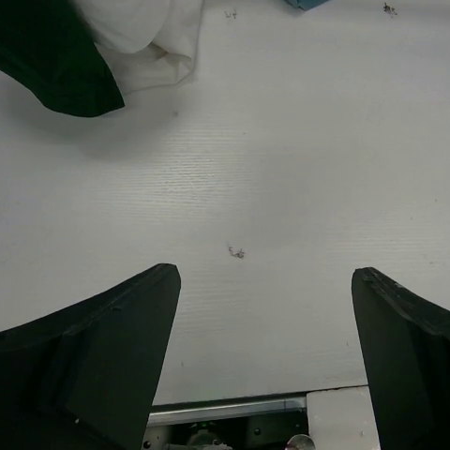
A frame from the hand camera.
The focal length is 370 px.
Prompt: Is the dark green garment at [38, 41] left or right of the gripper, and by how much (m)? Round it.
Response: left: 0.16 meters

Prompt: Question for the scene: gripper goes 0.11 meters ahead in its facing direction — is the dark green garment at [38, 41] still beyond it?
Response: yes

